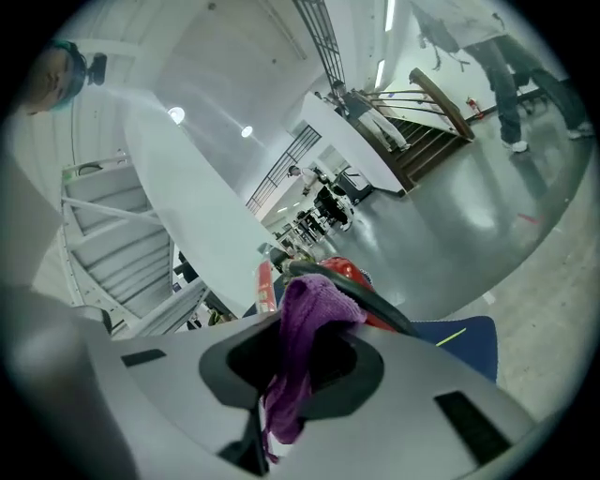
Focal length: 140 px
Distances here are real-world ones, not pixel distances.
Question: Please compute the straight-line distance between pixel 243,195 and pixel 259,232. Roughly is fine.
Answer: about 698 cm

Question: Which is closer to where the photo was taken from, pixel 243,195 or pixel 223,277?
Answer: pixel 223,277

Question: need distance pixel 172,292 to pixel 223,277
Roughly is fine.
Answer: about 171 cm

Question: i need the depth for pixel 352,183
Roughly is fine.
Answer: about 368 cm

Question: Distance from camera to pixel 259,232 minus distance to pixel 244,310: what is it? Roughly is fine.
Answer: about 8 cm

